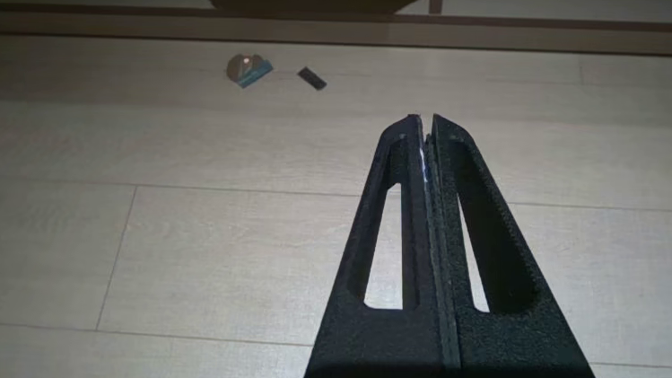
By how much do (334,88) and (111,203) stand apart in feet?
1.156

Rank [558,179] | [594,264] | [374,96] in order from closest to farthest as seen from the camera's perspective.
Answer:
[594,264], [558,179], [374,96]

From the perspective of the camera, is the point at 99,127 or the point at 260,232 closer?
the point at 260,232

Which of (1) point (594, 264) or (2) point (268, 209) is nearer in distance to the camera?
(1) point (594, 264)

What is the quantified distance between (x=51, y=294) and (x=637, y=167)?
0.792m

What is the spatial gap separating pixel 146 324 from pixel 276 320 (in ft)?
0.530

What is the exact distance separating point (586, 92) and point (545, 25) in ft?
0.381

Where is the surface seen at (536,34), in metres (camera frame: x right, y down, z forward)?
(0.294, -0.227, 0.826)

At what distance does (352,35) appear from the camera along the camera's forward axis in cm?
87.5

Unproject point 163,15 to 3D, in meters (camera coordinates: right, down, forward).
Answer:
(-0.257, -0.261, 0.876)

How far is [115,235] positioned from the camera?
2.621 feet

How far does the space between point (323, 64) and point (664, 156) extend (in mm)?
508

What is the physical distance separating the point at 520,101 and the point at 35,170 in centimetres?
70.4

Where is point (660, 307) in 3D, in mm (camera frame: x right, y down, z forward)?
(395, 144, 689)

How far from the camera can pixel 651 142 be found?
0.783 metres

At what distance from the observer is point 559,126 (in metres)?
0.807

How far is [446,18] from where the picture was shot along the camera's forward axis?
32.23 inches

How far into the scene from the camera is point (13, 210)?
0.831m

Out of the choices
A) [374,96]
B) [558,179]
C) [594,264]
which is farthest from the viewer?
[374,96]

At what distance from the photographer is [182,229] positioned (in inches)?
31.20

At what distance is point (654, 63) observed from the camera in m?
0.835

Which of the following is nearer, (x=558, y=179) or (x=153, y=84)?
(x=558, y=179)

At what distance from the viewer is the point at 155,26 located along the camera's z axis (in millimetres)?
901
